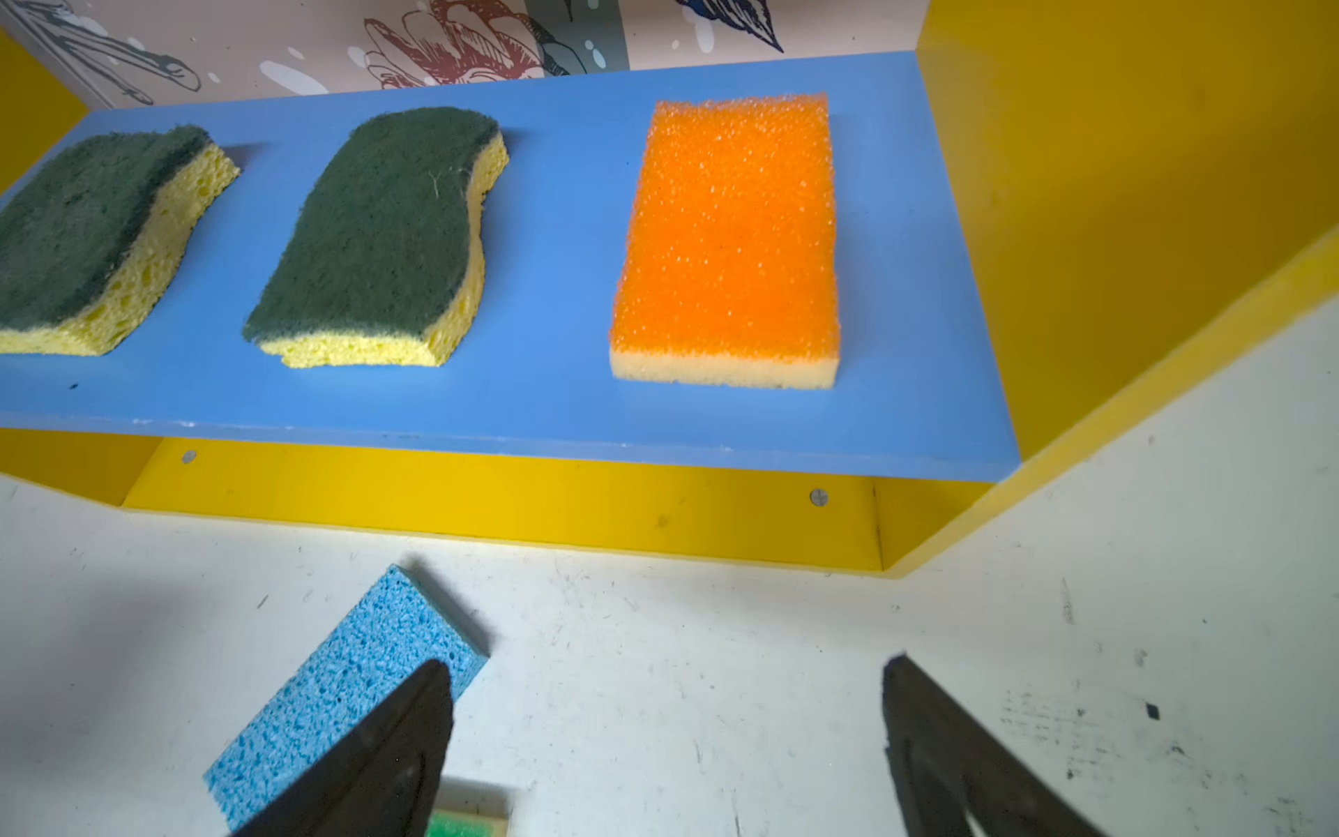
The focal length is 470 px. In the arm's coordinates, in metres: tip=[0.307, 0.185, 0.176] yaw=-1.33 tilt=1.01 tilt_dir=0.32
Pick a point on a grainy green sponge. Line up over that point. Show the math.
Grainy green sponge: pixel (374, 289)
Spot straight below the gripper: (700, 692)
Offset right in the image ≈ -0.096 m
Offset up in the image ≈ 0.106 m
Image right, in the arm's axes = (cos(yaw), sin(yaw)) = (cos(-1.33), sin(-1.33)) = (0.238, -0.971)
Image up, in the arm's axes = (-sin(yaw), cos(yaw)) = (0.971, 0.238)
Move = offset right × image right + offset up × image up = -0.096 × (0.238, -0.971) + 0.106 × (0.971, 0.238) = (0.080, 0.118) m
Target = tip + move = (0.307, 0.185) + (0.080, 0.118) = (0.387, 0.303) m
Distance to move = √(0.080² + 0.118²) = 0.143 m
Lined up before moving (within 0.02 m)? 0.143 ≥ 0.02, so no
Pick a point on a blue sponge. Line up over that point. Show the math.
Blue sponge: pixel (392, 632)
Spot straight below the gripper: (700, 692)
Offset right in the image ≈ -0.165 m
Offset up in the image ≈ 0.026 m
Image right, in the arm's axes = (cos(yaw), sin(yaw)) = (cos(-1.33), sin(-1.33)) = (0.238, -0.971)
Image up, in the arm's axes = (-sin(yaw), cos(yaw)) = (0.971, 0.238)
Move = offset right × image right + offset up × image up = -0.165 × (0.238, -0.971) + 0.026 × (0.971, 0.238) = (-0.014, 0.166) m
Target = tip + move = (0.307, 0.185) + (-0.014, 0.166) = (0.293, 0.351) m
Distance to move = √((-0.014)² + 0.166²) = 0.167 m
Lined up before moving (within 0.02 m)? 0.167 ≥ 0.02, so no
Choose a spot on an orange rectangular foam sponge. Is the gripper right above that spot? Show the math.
Orange rectangular foam sponge: pixel (727, 289)
Spot straight below the gripper: (700, 692)
Offset right in the image ≈ 0.019 m
Offset up in the image ≈ 0.095 m
Image right, in the arm's axes = (cos(yaw), sin(yaw)) = (cos(-1.33), sin(-1.33)) = (0.238, -0.971)
Image up, in the arm's axes = (-sin(yaw), cos(yaw)) = (0.971, 0.238)
Move = offset right × image right + offset up × image up = 0.019 × (0.238, -0.971) + 0.095 × (0.971, 0.238) = (0.097, 0.004) m
Target = tip + move = (0.307, 0.185) + (0.097, 0.004) = (0.404, 0.189) m
Distance to move = √(0.097² + 0.004²) = 0.097 m
Lined up (within 0.02 m)? 0.097 ≥ 0.02, so no
